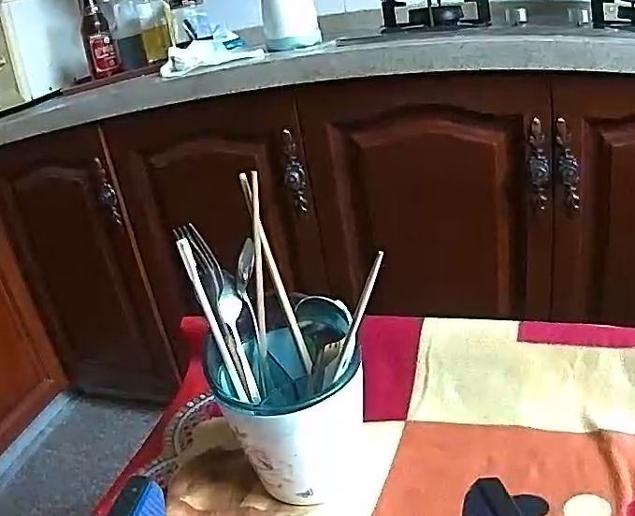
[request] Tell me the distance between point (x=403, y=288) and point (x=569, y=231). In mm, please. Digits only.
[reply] 308
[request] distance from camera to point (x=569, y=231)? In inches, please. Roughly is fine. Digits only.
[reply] 34
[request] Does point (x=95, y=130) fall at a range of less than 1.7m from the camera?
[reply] yep
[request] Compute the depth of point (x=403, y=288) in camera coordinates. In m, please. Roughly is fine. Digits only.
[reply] 1.01
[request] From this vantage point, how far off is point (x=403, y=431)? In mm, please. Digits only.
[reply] 502
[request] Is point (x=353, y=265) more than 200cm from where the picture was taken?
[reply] nope
